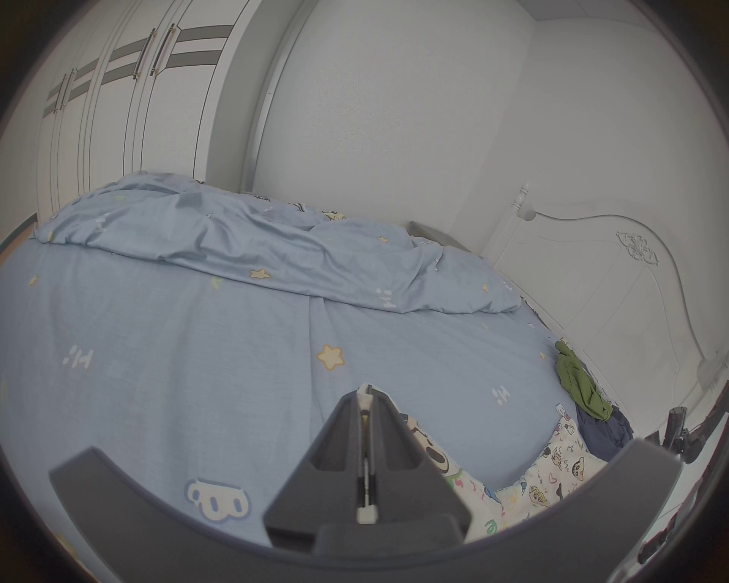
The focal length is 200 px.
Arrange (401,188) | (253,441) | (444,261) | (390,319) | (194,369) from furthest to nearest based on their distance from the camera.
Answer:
(401,188) > (444,261) > (390,319) > (194,369) > (253,441)

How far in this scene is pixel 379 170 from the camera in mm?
1184

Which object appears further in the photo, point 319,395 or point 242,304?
point 242,304

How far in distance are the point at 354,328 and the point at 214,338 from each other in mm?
196

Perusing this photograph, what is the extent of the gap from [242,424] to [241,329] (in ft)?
0.395

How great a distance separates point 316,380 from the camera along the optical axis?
0.693 feet

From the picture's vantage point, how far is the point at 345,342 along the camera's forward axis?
0.906 ft

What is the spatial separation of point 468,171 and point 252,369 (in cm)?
175.9

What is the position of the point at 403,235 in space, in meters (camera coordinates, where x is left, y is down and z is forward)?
(-0.129, -0.184, 0.627)

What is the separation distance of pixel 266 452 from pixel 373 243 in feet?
1.466

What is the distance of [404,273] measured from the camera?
1.405 ft

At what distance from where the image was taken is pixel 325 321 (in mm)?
295

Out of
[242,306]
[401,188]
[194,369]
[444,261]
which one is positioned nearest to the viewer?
[194,369]

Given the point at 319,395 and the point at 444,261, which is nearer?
the point at 319,395

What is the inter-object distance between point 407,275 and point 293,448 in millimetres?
369

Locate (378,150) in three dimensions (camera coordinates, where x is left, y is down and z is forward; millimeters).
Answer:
(-98, -906, 1102)

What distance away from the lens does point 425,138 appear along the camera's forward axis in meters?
1.098

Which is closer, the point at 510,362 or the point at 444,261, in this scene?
the point at 510,362

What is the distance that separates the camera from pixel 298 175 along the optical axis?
109.8cm

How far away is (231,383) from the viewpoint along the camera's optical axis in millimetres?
168

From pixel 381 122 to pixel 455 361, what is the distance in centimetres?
136.1

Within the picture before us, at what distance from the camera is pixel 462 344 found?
1.213 ft

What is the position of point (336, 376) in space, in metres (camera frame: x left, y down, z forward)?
(0.033, 0.103, 0.225)
